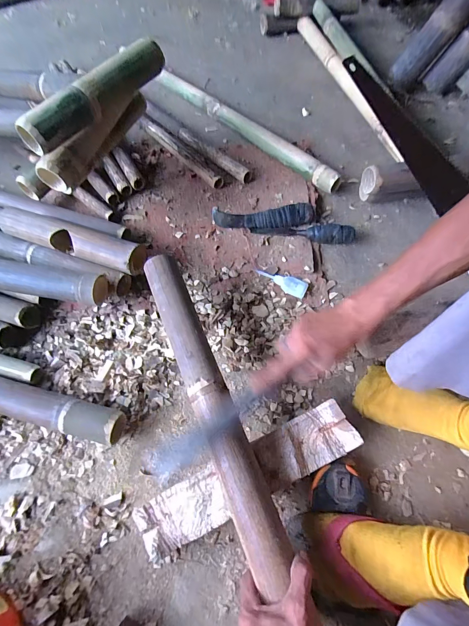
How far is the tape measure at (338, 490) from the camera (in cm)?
43.1
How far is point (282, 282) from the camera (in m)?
0.589
